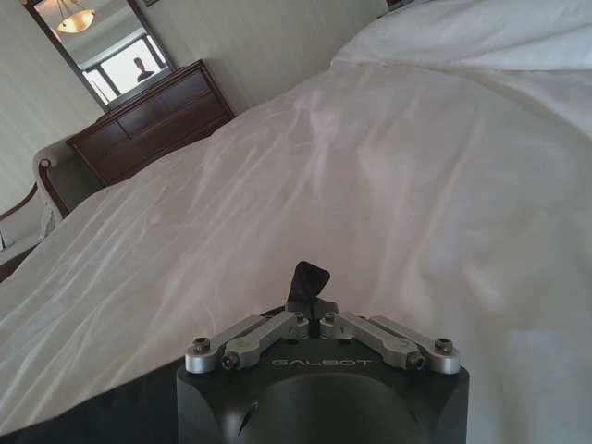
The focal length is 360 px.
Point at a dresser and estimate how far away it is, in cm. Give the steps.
Location: (183, 108)
Endpoints: (89, 166), (217, 87)
Size in pixels = sqrt((217 - 89)^2 + (166 - 87)^2) = 150 px
Actual size: about 111.8 cm
Distance = focal length * actual size / size in pixels = 360 * 111.8 / 150 = 268.3 cm
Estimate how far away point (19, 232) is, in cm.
310.3
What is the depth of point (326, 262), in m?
0.352
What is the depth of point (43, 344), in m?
0.481
